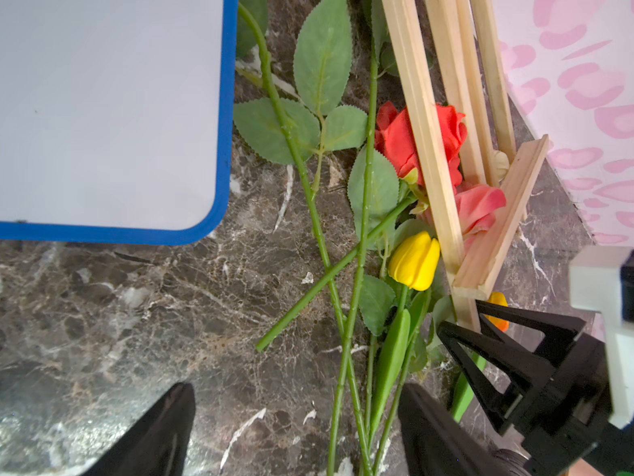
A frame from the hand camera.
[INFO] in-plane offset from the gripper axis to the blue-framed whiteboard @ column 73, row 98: Left 7.8 cm; up 8.7 cm
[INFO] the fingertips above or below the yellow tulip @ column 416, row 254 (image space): Below
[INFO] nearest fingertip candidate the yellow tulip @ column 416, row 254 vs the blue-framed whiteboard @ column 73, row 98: The blue-framed whiteboard
